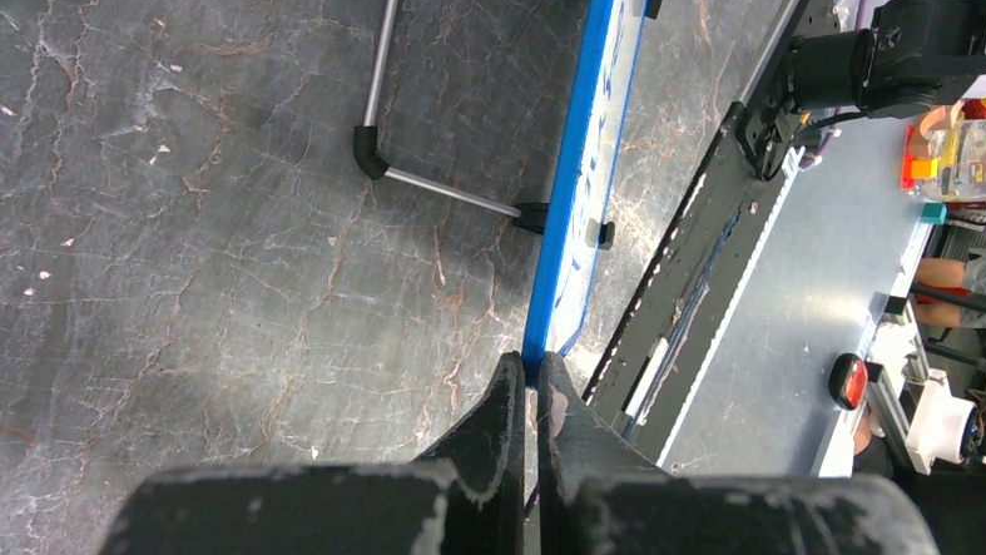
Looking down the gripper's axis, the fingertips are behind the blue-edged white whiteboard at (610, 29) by 2.3 inches.
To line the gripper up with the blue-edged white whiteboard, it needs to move 0.8 inches to the right.
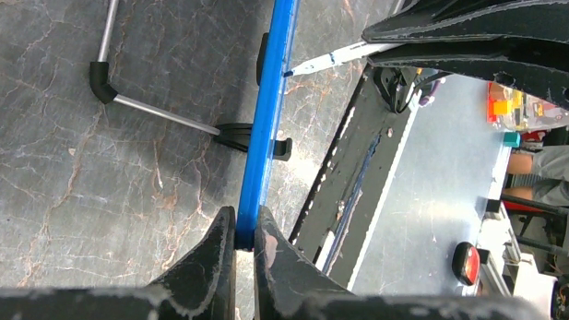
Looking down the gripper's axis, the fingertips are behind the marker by 5.2 inches.
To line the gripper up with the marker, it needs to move 2.9 inches to the right.
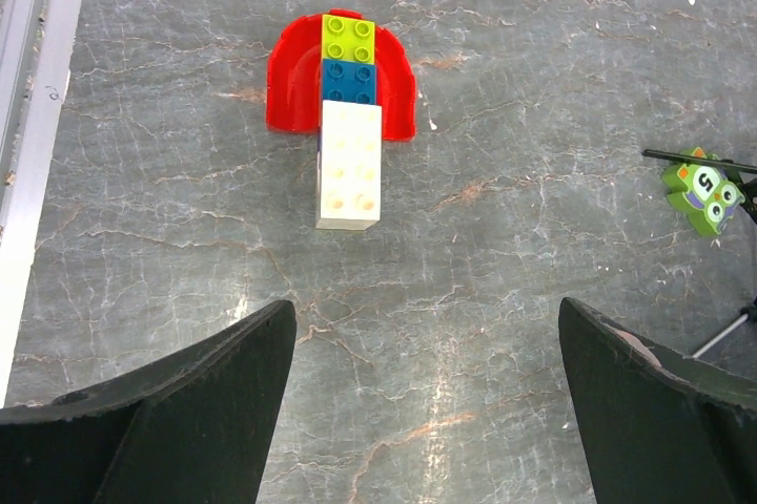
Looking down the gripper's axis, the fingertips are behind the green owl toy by 8.0 inches.
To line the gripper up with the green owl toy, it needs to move 9.5 inches to the right.
